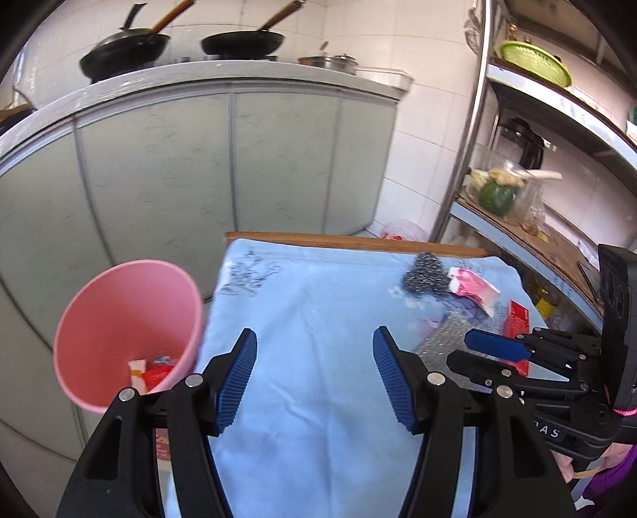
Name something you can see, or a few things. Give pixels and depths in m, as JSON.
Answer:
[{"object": "metal shelf rack", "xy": [514, 246], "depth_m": 0.458}, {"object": "light blue cloth", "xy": [319, 319], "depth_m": 0.270}, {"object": "pink bin", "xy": [127, 331], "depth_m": 0.311}]

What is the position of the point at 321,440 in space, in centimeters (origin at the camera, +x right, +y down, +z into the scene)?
(0.4, 14.1, 16.9)

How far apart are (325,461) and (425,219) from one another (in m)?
1.117

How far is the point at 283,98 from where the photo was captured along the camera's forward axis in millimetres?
572

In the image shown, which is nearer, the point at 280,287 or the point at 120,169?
the point at 280,287

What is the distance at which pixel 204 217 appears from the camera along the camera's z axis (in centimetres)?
64.0

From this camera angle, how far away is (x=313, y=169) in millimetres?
815

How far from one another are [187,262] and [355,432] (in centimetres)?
67.9

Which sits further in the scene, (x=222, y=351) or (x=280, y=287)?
(x=280, y=287)

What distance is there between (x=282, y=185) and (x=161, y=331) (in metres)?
0.587

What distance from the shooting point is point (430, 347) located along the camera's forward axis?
24.9cm

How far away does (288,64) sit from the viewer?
49.5cm

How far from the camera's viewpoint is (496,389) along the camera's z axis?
0.062 meters

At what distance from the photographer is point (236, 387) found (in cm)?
8.6

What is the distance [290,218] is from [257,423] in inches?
30.57

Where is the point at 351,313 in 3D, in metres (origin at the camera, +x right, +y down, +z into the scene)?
(0.040, 0.050, 0.281)

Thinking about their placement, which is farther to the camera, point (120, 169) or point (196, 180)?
point (196, 180)

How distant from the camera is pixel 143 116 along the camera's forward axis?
1.193 ft
